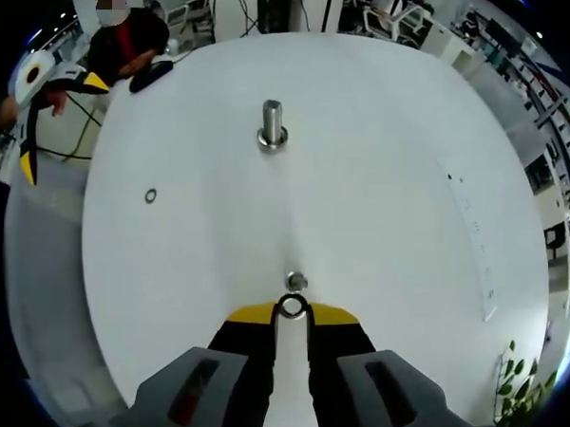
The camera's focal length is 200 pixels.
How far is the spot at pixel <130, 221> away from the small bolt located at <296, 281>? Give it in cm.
21.6 centimeters

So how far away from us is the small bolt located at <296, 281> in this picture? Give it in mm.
190 millimeters

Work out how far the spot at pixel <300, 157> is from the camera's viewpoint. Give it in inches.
9.3 inches

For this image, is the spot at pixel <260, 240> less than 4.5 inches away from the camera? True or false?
false

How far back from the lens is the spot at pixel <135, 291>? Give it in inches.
6.9 inches

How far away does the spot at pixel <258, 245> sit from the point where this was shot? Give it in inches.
7.9 inches

